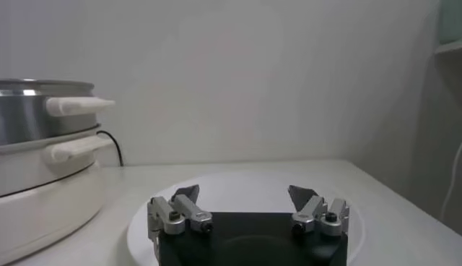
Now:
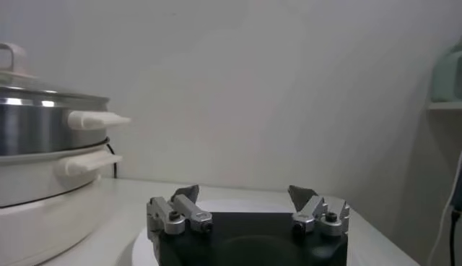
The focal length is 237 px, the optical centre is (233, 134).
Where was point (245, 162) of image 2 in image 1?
[245, 134]
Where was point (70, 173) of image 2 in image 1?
[57, 159]
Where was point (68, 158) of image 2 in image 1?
[54, 145]
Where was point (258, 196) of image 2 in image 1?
[261, 167]
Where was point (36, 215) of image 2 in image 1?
[32, 202]
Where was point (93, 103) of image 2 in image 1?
[72, 89]
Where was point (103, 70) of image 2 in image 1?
[92, 60]
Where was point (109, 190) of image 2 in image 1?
[115, 177]
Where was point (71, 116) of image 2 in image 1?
[49, 102]
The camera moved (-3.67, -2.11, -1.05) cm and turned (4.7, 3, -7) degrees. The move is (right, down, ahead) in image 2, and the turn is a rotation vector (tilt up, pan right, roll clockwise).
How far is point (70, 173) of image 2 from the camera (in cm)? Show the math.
In image 1: (57, 159)
Lens distortion: small
With the camera's turn undone = (57, 159) rotated by (-4.7, -3, 7) degrees = (32, 157)
Parallax in x = 32 - 70 = -38 px
Pixels from centre = 32 - 233 = -201 px
Depth = (focal length * move right - pixels from centre * move ahead) / parallax = (237 * (-3.67) - (-201) * (-1.05)) / (-38) = (-869.79 - 211.05) / (-38) = -1080.84 / (-38) = 28.4 cm
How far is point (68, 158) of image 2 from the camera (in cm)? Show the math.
In image 1: (54, 145)
Lens distortion: small
With the camera's turn undone = (54, 145) rotated by (-4.7, -3, 7) degrees = (32, 142)
Parallax in x = 32 - 68 = -36 px
Pixels from centre = 32 - 233 = -201 px
Depth = (focal length * move right - pixels from centre * move ahead) / parallax = (237 * (-3.67) - (-201) * (-1.05)) / (-36) = (-869.79 - 211.05) / (-36) = -1080.84 / (-36) = 30.0 cm
